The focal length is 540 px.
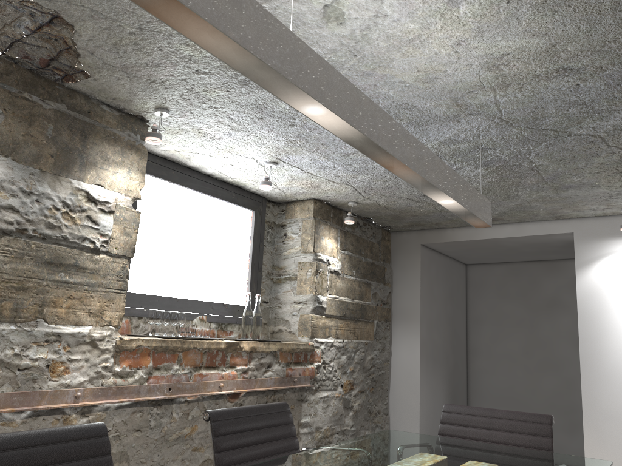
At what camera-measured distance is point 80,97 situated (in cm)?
244

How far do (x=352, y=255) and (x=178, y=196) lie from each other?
1637mm

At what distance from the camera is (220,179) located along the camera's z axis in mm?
3705

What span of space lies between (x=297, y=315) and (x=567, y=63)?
2.57 m

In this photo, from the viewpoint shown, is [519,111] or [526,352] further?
[526,352]

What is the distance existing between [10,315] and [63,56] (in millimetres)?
1044

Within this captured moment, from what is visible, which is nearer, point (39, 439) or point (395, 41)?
point (39, 439)

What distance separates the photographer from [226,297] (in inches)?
147

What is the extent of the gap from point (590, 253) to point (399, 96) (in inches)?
107

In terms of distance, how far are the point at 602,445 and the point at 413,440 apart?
8.28 feet

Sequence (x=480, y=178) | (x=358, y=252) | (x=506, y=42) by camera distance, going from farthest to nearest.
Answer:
1. (x=358, y=252)
2. (x=480, y=178)
3. (x=506, y=42)

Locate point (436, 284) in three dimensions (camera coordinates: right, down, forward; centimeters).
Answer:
(123, 50, 528)

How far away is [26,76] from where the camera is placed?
2230 millimetres

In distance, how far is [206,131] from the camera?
2844 millimetres

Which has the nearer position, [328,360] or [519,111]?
[519,111]

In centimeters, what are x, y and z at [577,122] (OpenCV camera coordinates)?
(125, -52, 251)

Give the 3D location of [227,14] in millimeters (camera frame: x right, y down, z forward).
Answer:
(-150, -394, 968)

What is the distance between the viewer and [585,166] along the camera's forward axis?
3113mm

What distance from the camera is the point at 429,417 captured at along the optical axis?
16.1 feet

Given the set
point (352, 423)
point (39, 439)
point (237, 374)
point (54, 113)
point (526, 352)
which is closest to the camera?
point (39, 439)

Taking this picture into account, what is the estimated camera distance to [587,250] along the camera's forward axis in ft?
13.9

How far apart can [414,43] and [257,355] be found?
2126 millimetres

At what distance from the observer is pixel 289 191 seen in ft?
12.9
